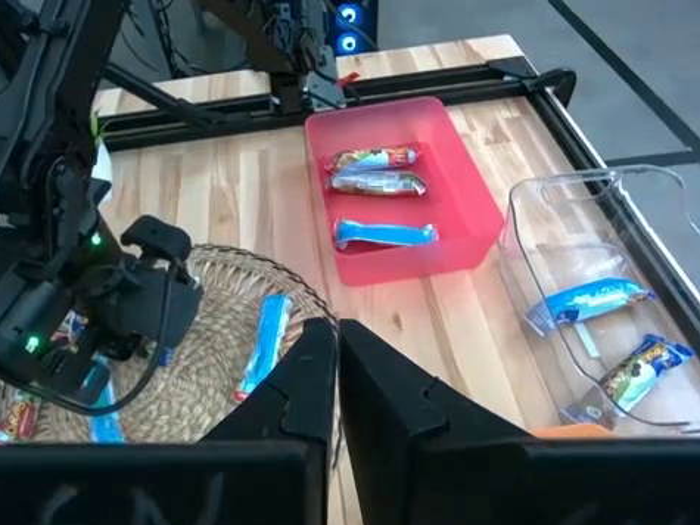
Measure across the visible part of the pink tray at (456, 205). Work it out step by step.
Real size: about 19.4 cm
Edges: (325, 201), (480, 177)
Apparent size = sqrt((480 - 325)^2 + (201 - 177)^2) = 157 px
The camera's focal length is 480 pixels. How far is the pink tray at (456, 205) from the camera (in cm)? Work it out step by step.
Distance from the camera = focal length * real size / apparent size = 480 * 19.4 / 157 = 59.3 cm
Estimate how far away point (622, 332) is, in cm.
47.8
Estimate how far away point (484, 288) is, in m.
0.531
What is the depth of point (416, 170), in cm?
65.3
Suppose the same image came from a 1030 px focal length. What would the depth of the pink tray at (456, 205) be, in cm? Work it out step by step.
Distance from the camera = focal length * real size / apparent size = 1030 * 19.4 / 157 = 127.3 cm
